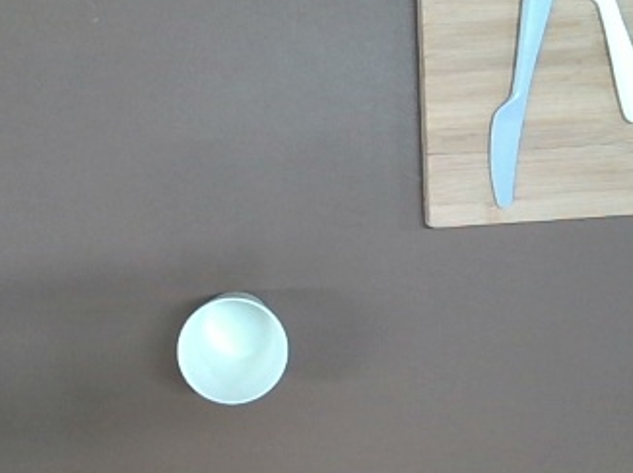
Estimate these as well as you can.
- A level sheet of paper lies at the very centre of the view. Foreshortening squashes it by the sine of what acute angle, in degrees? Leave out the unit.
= 83
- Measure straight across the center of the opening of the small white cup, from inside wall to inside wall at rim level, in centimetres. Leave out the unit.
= 6.6
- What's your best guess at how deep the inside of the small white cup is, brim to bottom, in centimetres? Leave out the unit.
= 6.9
